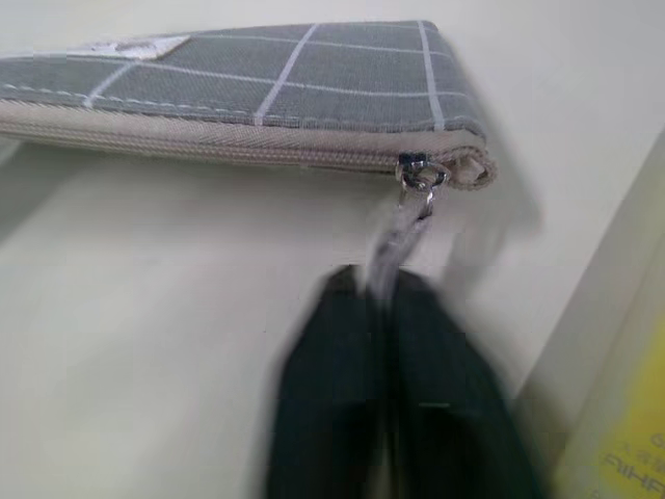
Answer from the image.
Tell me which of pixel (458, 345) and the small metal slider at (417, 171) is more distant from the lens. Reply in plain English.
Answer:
Depth comparison of pixel (458, 345) and the small metal slider at (417, 171): the farther is the small metal slider at (417, 171).
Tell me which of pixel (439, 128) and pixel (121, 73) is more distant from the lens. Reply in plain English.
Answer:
Depth comparison of pixel (439, 128) and pixel (121, 73): the farther is pixel (121, 73).
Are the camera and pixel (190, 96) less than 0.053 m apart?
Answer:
No
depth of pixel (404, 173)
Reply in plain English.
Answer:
The camera is separated from pixel (404, 173) by 0.096 m.
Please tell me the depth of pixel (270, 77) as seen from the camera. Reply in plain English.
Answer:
The distance between the lens and pixel (270, 77) is 0.112 m.
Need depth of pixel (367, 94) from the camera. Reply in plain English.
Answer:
From the look of it, pixel (367, 94) is 0.105 m from the camera.
